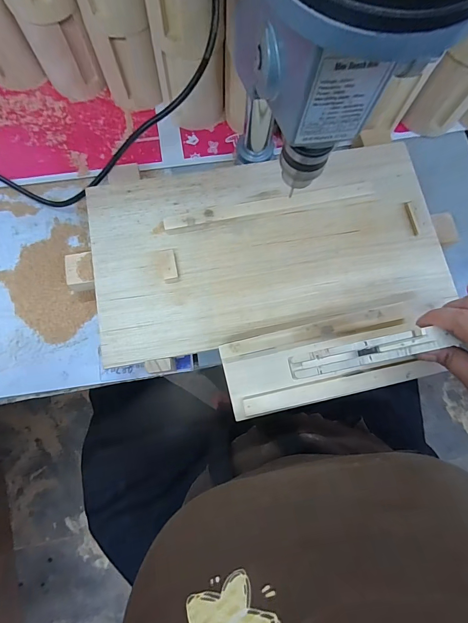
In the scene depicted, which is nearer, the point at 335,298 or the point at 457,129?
the point at 335,298

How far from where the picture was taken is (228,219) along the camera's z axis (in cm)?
38.2

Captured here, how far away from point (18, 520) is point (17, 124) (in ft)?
3.32

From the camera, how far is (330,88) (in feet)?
0.55

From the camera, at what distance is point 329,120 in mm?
187

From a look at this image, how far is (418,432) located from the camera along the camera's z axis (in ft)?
1.54

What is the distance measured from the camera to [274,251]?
14.93 inches

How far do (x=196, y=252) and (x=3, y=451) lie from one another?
98.2 cm

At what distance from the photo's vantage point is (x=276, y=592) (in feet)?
0.51

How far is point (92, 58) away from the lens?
420mm

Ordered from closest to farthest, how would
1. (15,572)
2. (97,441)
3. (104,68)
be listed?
(104,68), (97,441), (15,572)

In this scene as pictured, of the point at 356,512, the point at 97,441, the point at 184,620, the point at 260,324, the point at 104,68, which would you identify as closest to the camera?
the point at 184,620

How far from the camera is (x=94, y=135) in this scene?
44.4 cm

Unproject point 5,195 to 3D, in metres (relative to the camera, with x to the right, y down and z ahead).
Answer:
(-0.283, -0.144, 0.419)

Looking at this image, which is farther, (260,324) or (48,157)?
(48,157)

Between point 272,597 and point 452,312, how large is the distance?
0.711 ft

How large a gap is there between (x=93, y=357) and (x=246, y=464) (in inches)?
7.91

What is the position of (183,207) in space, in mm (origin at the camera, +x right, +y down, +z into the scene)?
(-58, -119, 389)

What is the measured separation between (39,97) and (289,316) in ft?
1.47

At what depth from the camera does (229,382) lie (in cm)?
33.0

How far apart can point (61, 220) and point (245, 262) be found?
9.29 inches

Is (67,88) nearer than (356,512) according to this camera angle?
No

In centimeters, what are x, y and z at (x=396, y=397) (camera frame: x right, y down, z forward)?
(21.2, 11.3, 44.2)
